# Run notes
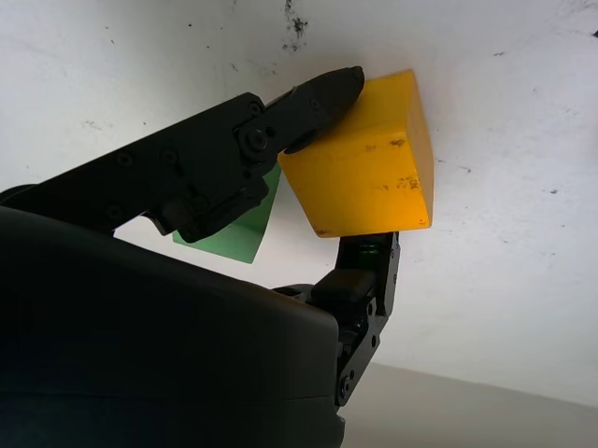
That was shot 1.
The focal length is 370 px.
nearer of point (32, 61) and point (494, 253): point (32, 61)
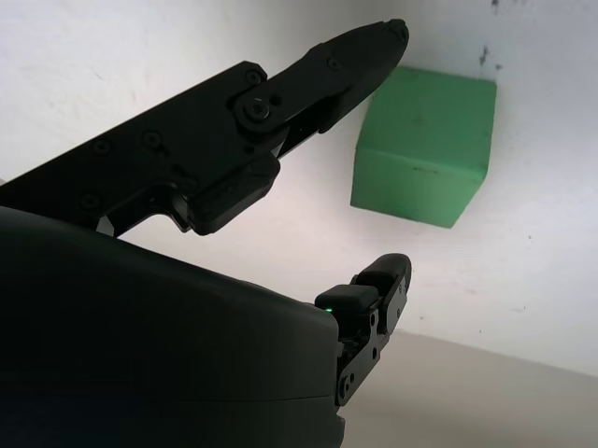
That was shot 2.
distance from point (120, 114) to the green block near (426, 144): 21.7 centimetres
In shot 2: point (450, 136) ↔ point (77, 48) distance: 21.3 centimetres
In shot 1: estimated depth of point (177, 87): 17.6 centimetres
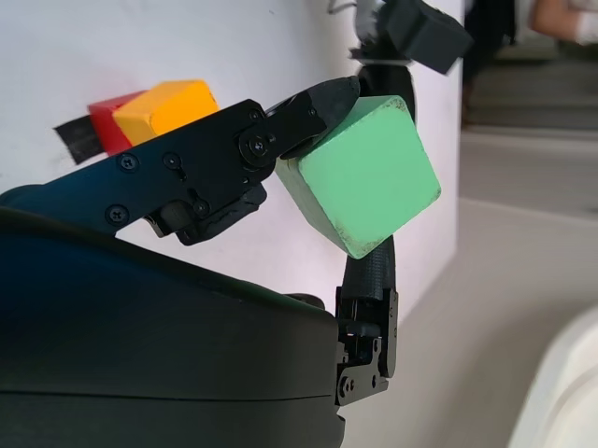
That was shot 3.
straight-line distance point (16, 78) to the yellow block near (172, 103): 11.3 centimetres
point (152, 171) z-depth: 7.5 centimetres
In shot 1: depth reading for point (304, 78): 16.0 centimetres
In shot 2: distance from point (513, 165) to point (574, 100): 4.6 centimetres
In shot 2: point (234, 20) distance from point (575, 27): 13.4 centimetres
